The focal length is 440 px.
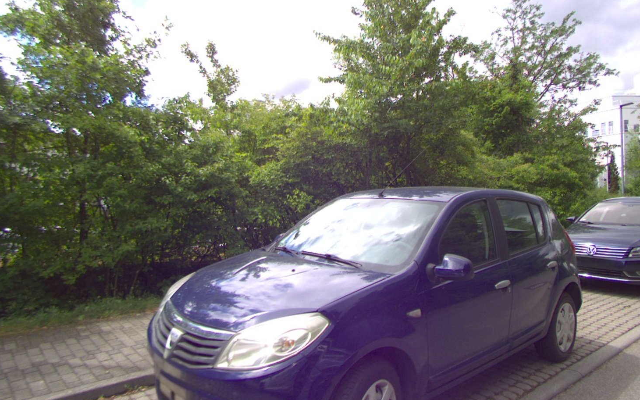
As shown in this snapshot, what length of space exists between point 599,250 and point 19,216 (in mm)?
8456

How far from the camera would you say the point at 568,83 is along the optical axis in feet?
86.9

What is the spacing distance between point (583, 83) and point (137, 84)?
26974 mm

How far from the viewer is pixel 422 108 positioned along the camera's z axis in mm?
10205

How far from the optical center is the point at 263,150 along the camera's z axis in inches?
402

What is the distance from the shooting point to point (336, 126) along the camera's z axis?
364 inches

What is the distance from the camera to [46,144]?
6.65 metres

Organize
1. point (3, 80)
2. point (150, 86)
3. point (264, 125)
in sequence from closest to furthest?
point (3, 80)
point (150, 86)
point (264, 125)

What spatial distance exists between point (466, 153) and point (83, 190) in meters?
8.79

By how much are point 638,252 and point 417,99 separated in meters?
5.34

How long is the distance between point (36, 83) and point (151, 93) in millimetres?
2185

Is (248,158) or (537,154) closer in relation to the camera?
(248,158)

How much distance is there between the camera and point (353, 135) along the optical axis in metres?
10.0

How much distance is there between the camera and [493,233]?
3344 millimetres

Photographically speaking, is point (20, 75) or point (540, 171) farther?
point (540, 171)

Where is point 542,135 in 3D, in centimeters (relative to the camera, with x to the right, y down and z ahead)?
(857, -240, 1686)

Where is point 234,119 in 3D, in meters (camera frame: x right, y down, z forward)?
(-1.99, -1.80, 10.10)

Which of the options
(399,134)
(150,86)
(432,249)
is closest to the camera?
(432,249)

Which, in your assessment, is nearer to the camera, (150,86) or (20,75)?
(20,75)

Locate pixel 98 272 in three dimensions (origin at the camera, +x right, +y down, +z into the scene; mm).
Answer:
(-3718, 1172, 7263)

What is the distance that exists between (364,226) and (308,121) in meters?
4.00

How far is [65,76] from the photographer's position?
5856 mm

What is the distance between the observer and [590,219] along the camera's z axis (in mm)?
7891
